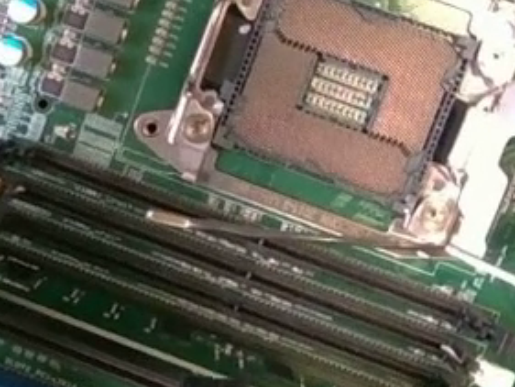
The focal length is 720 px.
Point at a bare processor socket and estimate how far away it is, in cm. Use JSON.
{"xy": [347, 88], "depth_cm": 20.5}
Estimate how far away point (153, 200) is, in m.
0.207
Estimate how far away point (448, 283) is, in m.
0.206
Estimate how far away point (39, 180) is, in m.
0.213
